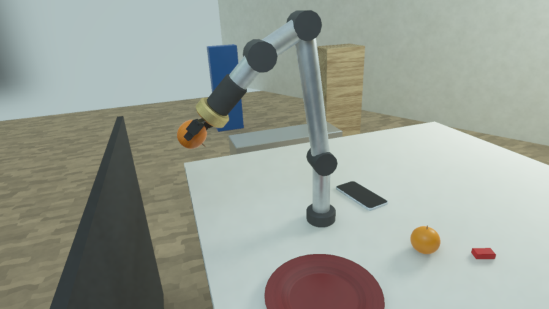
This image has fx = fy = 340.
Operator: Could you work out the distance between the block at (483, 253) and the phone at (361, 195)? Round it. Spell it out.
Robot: thirty-four centimetres
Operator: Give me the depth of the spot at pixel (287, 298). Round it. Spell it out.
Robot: sixty-seven centimetres
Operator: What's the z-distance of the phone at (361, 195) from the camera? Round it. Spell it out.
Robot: one hundred one centimetres
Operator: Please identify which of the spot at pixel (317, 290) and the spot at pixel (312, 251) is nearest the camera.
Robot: the spot at pixel (317, 290)
